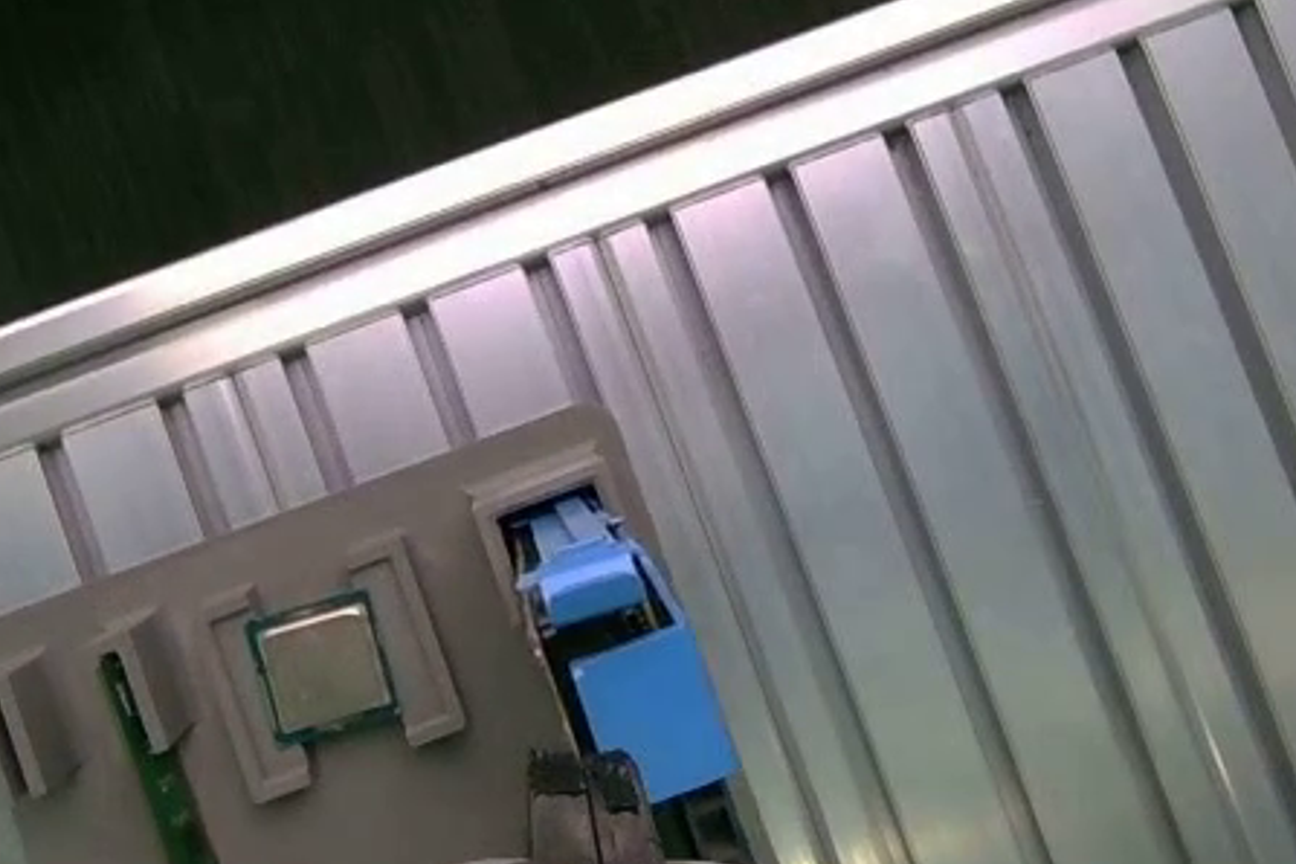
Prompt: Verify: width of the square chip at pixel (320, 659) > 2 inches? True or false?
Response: false

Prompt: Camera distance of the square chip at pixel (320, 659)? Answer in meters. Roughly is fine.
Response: 0.33 meters

